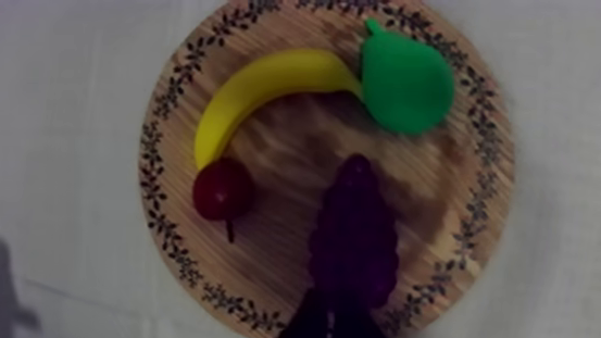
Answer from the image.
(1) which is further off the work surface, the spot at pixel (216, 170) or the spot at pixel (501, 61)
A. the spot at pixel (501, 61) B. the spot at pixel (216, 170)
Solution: B.
